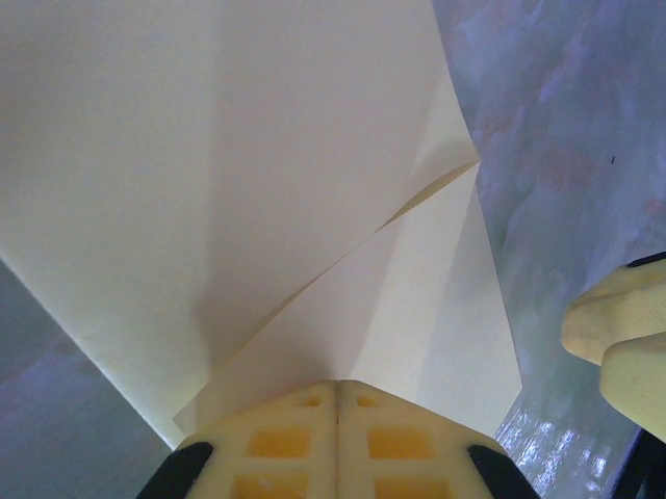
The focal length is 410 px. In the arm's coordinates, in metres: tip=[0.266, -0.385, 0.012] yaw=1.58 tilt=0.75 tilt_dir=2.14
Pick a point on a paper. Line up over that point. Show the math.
Paper: pixel (378, 321)
Spot straight below the gripper: (336, 376)
Gap right in the image ≈ 0.013 m
Gap up in the image ≈ 0.011 m
Image right, in the arm's axes = (cos(yaw), sin(yaw)) = (cos(1.58), sin(1.58)) = (-0.009, 1.000)
Image up, in the arm's axes = (-sin(yaw), cos(yaw)) = (-1.000, -0.009)
Move = gap right × image right + gap up × image up = 0.013 × (-0.009, 1.000) + 0.011 × (-1.000, -0.009) = (-0.011, 0.013) m
Goal = tip + move = (0.266, -0.385) + (-0.011, 0.013) = (0.255, -0.372) m
Distance to move = √((-0.011)² + 0.013²) = 0.017 m
Lined up to begin with (within 0.02 m)? 0.017 < 0.02, so yes
